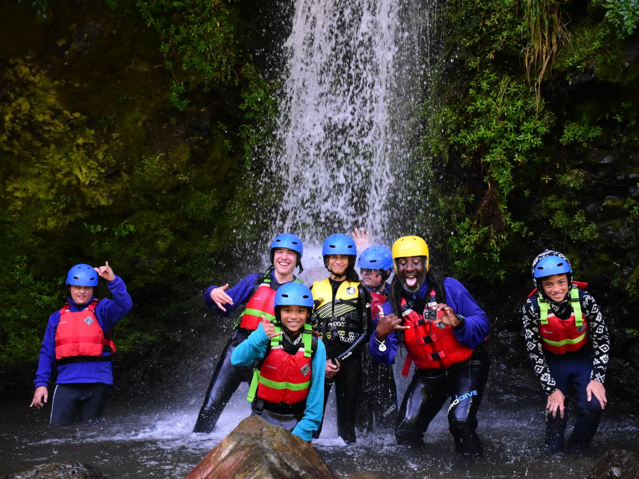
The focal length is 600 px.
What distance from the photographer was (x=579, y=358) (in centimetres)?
522

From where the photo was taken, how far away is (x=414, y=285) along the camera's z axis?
204 inches

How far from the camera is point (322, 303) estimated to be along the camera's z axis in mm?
5645

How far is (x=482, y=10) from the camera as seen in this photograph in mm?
7402

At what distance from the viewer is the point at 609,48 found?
20.8 ft

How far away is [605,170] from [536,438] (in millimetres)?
2996

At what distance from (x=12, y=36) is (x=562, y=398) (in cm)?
761

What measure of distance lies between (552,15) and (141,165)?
216 inches

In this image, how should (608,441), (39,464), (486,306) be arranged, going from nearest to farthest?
(39,464), (608,441), (486,306)

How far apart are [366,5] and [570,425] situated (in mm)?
6116

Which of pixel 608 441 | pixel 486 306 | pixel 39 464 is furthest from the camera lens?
pixel 486 306

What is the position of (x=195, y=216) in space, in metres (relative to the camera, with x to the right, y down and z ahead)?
(-1.74, -0.32, 8.42)

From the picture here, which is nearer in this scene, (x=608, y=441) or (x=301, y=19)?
(x=608, y=441)

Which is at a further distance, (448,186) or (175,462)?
(448,186)

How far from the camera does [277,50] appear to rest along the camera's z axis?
8.76 metres

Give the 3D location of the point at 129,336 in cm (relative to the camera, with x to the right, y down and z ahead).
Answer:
(-258, 132, 818)

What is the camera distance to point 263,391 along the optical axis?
4.64m

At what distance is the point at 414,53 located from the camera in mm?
8309

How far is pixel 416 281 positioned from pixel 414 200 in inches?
118

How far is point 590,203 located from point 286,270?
3.58 meters

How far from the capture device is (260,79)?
8.60m

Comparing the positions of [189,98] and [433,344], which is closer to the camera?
[433,344]

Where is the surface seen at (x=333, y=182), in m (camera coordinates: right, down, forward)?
(0.20, -0.82, 8.54)
